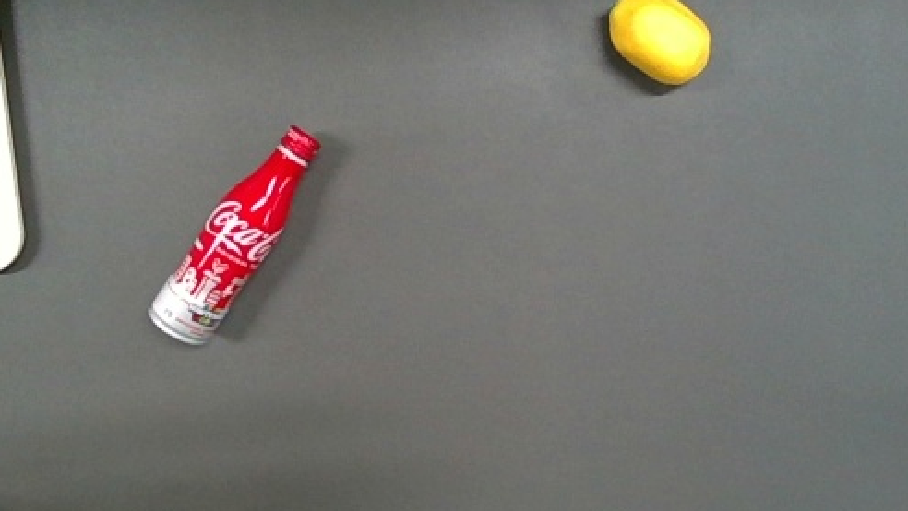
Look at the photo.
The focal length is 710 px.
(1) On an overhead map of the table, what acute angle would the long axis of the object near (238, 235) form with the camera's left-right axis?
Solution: 52°
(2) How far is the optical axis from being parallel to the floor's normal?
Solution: 6°
